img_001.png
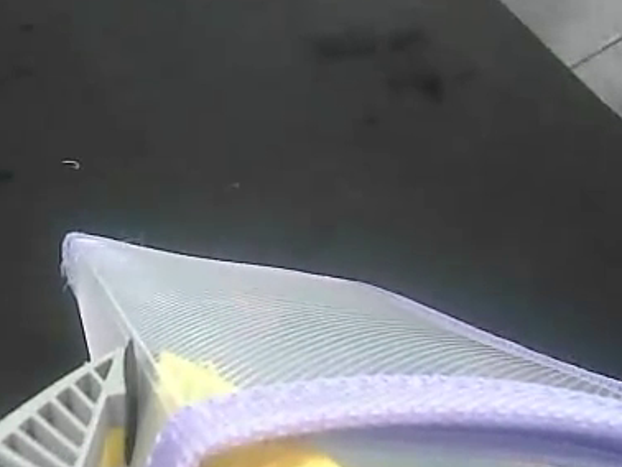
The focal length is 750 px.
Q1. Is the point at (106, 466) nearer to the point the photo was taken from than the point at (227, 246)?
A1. Yes

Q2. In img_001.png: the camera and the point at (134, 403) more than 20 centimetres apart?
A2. No

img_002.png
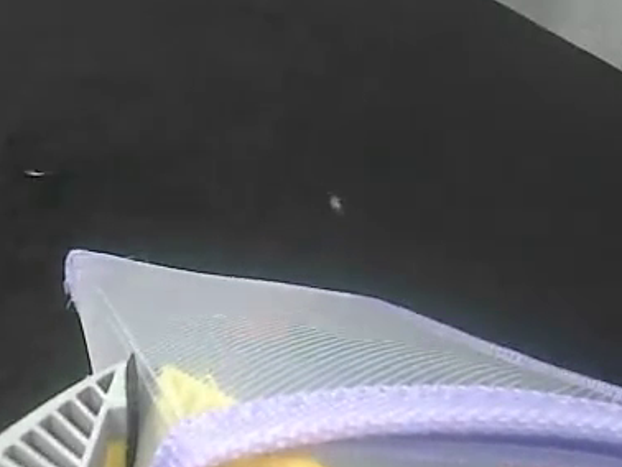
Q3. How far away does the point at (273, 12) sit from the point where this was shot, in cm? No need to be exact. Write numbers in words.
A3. Forty-one centimetres

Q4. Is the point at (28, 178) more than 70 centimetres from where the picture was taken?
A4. No

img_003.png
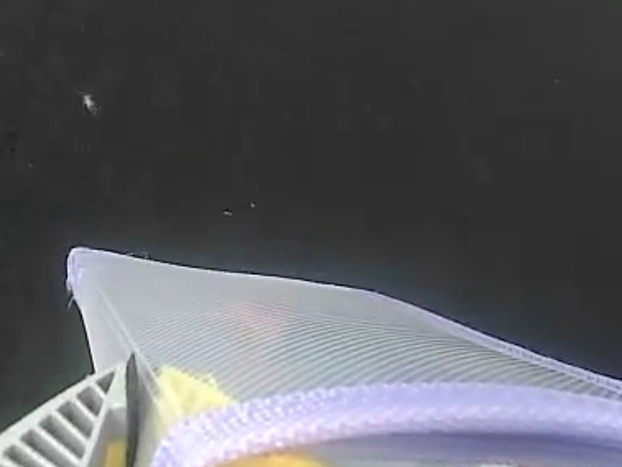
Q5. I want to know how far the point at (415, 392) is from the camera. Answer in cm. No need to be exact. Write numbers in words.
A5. Twelve centimetres

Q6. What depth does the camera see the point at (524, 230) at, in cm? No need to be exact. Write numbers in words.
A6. Thirty-six centimetres

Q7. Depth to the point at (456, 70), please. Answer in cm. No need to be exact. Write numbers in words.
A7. Thirty-nine centimetres

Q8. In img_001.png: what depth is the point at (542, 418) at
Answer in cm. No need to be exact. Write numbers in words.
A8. Twelve centimetres

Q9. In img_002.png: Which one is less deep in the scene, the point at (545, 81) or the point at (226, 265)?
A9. The point at (226, 265)

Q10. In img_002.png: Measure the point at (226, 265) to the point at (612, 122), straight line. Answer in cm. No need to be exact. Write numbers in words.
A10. Twenty-three centimetres

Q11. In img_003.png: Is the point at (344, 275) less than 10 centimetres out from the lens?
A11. No

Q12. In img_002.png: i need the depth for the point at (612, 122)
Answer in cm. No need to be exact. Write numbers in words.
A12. Forty-three centimetres

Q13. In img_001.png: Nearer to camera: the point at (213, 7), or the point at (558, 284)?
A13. The point at (558, 284)

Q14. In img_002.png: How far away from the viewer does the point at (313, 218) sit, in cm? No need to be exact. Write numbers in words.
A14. Thirty-five centimetres

